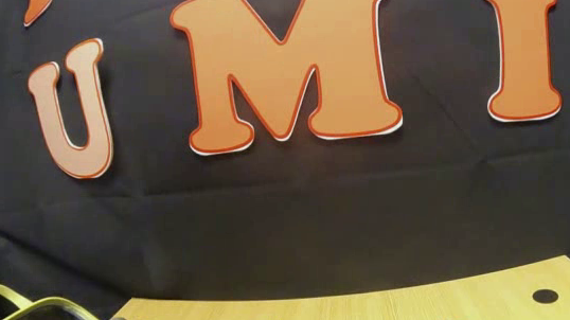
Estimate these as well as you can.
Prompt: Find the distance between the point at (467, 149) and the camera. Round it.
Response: 55 cm.

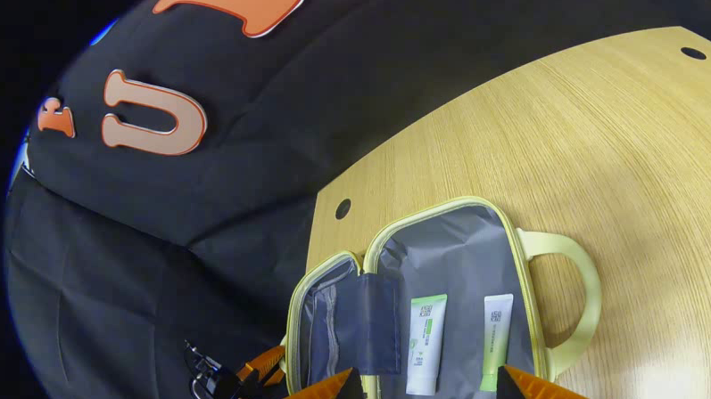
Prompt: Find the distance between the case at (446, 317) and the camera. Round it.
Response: 31 cm.

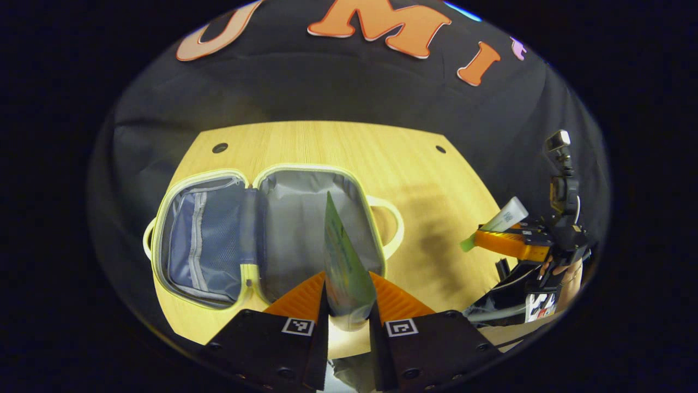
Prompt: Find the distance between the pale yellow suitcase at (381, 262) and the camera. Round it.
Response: 28 cm.

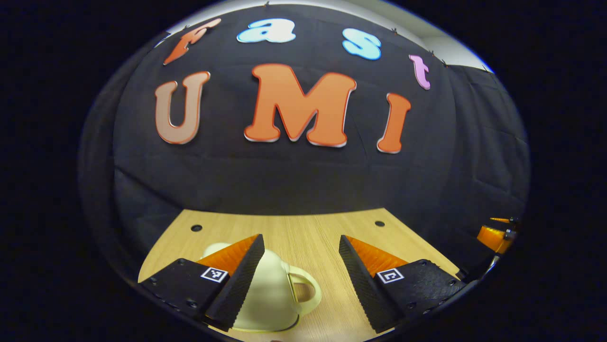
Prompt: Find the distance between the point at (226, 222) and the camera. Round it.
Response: 54 cm.

